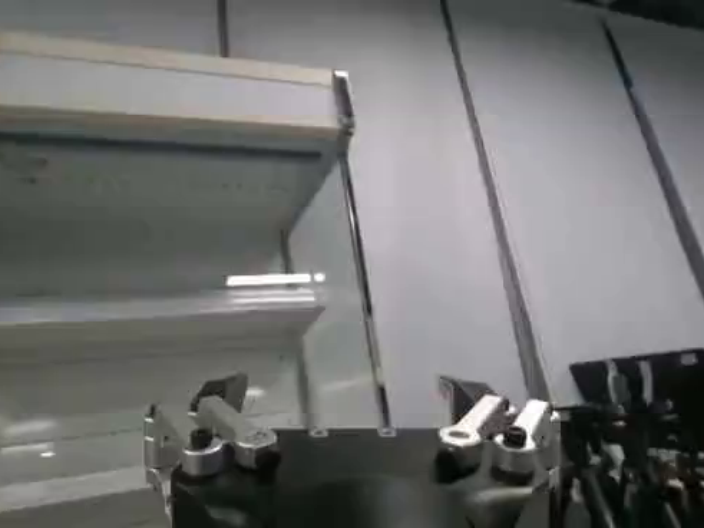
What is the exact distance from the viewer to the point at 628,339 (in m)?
2.305

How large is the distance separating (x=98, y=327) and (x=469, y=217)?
1633 mm

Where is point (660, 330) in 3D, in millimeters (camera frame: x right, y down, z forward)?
(1486, 324, 2394)

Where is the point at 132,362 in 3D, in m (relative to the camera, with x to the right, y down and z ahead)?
(-0.613, 0.274, 1.271)

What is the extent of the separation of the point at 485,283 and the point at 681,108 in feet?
6.475

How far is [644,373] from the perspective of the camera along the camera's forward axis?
181.2 cm

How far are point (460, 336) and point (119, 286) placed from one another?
1305 mm

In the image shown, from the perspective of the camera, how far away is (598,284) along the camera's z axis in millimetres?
2348

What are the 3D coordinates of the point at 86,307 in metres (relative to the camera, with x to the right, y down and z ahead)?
(-0.576, 0.095, 0.981)

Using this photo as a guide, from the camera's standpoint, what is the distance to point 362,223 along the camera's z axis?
1.946 meters

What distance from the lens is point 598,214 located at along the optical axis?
2.495 metres

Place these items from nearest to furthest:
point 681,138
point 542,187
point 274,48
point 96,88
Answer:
point 96,88
point 274,48
point 542,187
point 681,138

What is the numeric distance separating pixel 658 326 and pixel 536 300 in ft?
2.317

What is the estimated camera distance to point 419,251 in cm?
201.4

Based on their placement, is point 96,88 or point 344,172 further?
point 344,172

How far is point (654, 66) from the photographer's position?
3.083m

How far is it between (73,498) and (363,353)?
62.1 centimetres

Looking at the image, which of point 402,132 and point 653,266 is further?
point 653,266

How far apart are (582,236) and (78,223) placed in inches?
87.06

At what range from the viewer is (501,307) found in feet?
6.893

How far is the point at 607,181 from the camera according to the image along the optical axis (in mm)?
2603

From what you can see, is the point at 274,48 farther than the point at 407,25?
No

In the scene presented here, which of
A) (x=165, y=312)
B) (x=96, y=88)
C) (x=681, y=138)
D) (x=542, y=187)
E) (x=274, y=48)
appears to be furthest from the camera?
(x=681, y=138)
